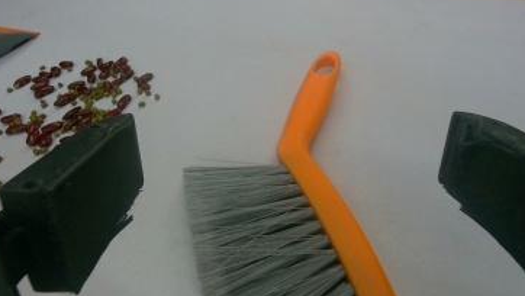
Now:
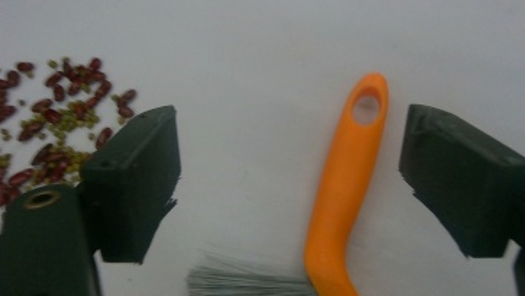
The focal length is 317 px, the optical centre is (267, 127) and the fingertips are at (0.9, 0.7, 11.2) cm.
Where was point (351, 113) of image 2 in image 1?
[314, 71]
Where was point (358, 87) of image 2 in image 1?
[320, 57]
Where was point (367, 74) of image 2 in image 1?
[326, 51]
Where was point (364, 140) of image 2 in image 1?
[323, 80]
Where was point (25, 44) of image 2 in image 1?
[68, 52]
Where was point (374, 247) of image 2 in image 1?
[335, 150]
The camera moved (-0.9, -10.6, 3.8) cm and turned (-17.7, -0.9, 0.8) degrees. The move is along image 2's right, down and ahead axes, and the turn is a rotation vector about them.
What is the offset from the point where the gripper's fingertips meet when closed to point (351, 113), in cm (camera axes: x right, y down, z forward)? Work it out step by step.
Same point in image 1: (314, 71)
Lens distortion: small
Corrected for the turn = (314, 71) rotated by (17.7, 0.9, -0.8) degrees = (323, -41)
Parallax in y = -41 − 113 = -154 px
Pixels from centre = -41 − 127 = -168 px
Depth = (focal length × move down − pixels from centre × move ahead) ÷ parallax = (317 × (-10.6) − (-168) × 3.8) ÷ (-154) = (-3360.2 − (-638.4)) ÷ (-154) = -2721.8 ÷ (-154) = 17.7 cm
Right of the camera = (x − centre x) × depth ÷ focal length = (351 − 267) × 17.7 ÷ 317 = 4.7 cm
Down from the camera = (y − centre y) × depth ÷ focal length = (113 − 127) × 17.7 ÷ 317 = -0.8 cm
Offset = (right, down, depth) − fingertips = (4.7, -0.8, 17.7) − (0.9, 0.7, 11.2) = (3.8, -1.5, 6.5) cm
Is that point where the fingertips would close? no
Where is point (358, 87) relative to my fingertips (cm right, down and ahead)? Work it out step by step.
Same point in image 1: (320, 57)
Lens distortion: small
Corrected for the turn = (320, 57) rotated by (17.7, 0.9, -0.8) degrees = (331, -58)
Parallax in y = -58 − 87 = -145 px
Pixels from centre = -58 − 127 = -185 px
Depth = (focal length × move down − pixels from centre × move ahead) ÷ parallax = (317 × (-10.6) − (-185) × 3.8) ÷ (-145) = (-3360.2 − (-703)) ÷ (-145) = -2657.2 ÷ (-145) = 18.3 cm
Right of the camera = (x − centre x) × depth ÷ focal length = (358 − 267) × 18.3 ÷ 317 = 5.3 cm
Down from the camera = (y − centre y) × depth ÷ focal length = (87 − 127) × 18.3 ÷ 317 = -2.3 cm
Offset = (right, down, depth) − fingertips = (5.3, -2.3, 18.3) − (0.9, 0.7, 11.2) = (4.4, -3.0, 7.1) cm
Is that point where the fingertips would close? no
